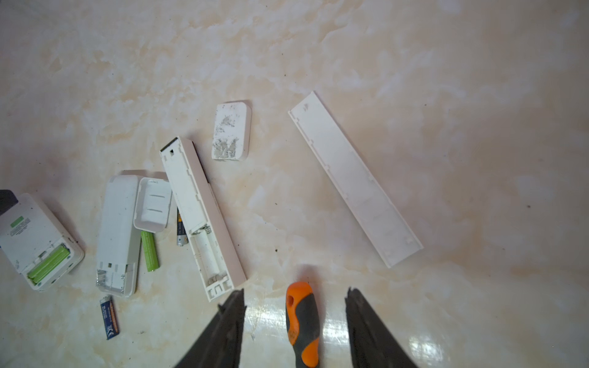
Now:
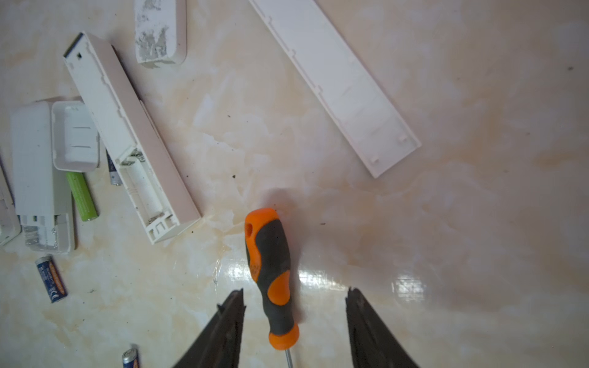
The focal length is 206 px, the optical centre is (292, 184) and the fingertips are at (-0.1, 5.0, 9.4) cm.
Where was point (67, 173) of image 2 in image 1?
[142, 231]
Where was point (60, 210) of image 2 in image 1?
[130, 260]
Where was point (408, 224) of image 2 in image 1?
[415, 308]
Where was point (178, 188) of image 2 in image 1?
[232, 255]
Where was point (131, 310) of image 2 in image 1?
[174, 354]
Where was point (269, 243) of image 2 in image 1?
[306, 314]
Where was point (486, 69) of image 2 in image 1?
[470, 198]
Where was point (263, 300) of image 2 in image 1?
[296, 360]
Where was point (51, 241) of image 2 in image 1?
[117, 284]
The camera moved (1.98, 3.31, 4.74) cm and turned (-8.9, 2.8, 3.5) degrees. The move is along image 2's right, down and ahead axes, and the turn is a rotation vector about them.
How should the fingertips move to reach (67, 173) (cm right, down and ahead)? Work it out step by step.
Same point in image 1: (142, 231)
Lens distortion: small
With the camera's turn undone = (142, 231) rotated by (8.9, -2.8, -3.5) degrees = (133, 209)
Parallax in x = 133 - 67 = 66 px
Pixels from centre = 133 - 292 = -159 px
Depth = (focal length × move right - pixels from centre × move ahead) / parallax = (206 × 1.98 - (-159) × 4.74) / 66 = (407.88 - (-753.66)) / 66 = 1161.54 / 66 = 17.6 cm
Right of the camera = (x - centre x) × depth / focal length = (67 - 292) × 17.6 / 206 = -19.2 cm
Down from the camera = (y - centre y) × depth / focal length = (173 - 184) × 17.6 / 206 = -0.9 cm
Offset = (right, down, depth) - fingertips = (-19.2, -0.9, 17.6) - (-0.1, 5.0, 9.4) = (-19.1, -5.9, 8.2) cm
Between the fingers? no
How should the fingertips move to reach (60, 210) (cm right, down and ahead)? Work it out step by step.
Same point in image 1: (130, 260)
Lens distortion: small
With the camera's turn undone = (130, 260) rotated by (8.9, -2.8, -3.5) degrees = (125, 237)
Parallax in x = 125 - 60 = 65 px
Pixels from centre = 125 - 292 = -167 px
Depth = (focal length × move right - pixels from centre × move ahead) / parallax = (206 × 1.98 - (-167) × 4.74) / 65 = (407.88 - (-791.58)) / 65 = 1199.46 / 65 = 18.5 cm
Right of the camera ≈ -20.9 cm
Down from the camera ≈ 2.1 cm
Offset = (right, down, depth) - fingertips = (-20.9, 2.1, 18.5) - (-0.1, 5.0, 9.4) = (-20.8, -2.9, 9.1) cm
Between the fingers? no
